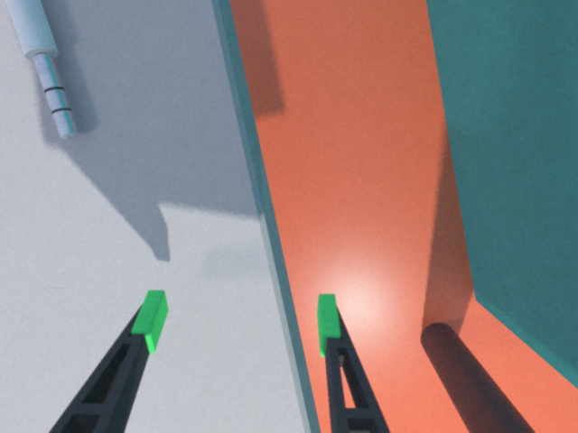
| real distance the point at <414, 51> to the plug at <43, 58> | 37 inches |
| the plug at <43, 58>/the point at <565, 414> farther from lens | the point at <565, 414> |
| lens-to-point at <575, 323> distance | 22 inches |
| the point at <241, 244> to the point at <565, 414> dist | 48 inches |
